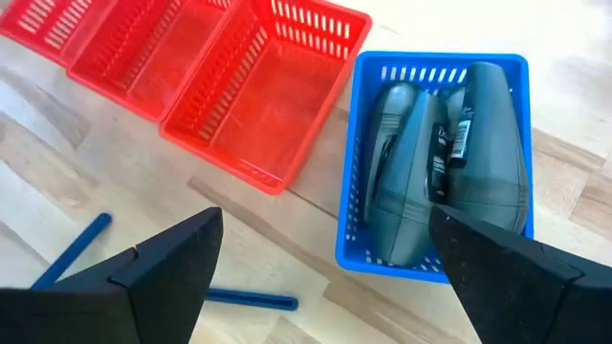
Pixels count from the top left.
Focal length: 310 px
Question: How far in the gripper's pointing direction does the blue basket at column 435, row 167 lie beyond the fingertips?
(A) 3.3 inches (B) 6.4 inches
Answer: (A)

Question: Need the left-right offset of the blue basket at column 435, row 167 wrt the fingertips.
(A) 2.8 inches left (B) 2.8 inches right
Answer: (B)

